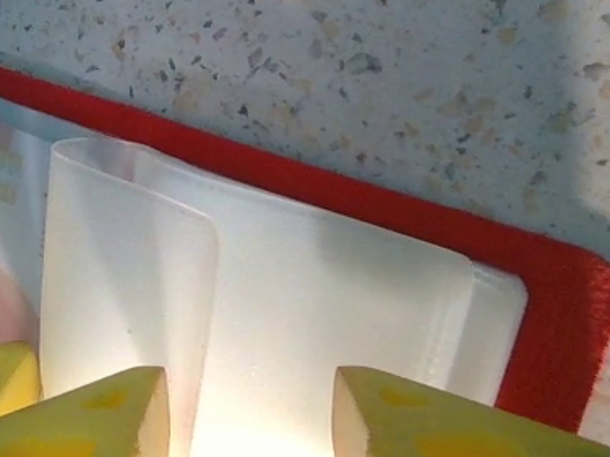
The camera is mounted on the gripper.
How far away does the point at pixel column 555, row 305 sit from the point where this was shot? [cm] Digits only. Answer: 9.0
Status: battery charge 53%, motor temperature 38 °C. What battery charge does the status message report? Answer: 53%
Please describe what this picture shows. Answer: A translucent white, flexible-looking item with a folded-over flap lies on a red-edged surface beside a speckled grey surface, with yellowish gripper fingers visible at the bottom.
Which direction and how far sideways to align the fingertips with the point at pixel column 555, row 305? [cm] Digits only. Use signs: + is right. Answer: 4.4
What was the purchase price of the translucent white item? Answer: The price of the translucent white item cannot be determined from the photo.
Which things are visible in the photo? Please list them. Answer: Translucent white folded item, red-edged mat, speckled surface, yellowish gripper fingers
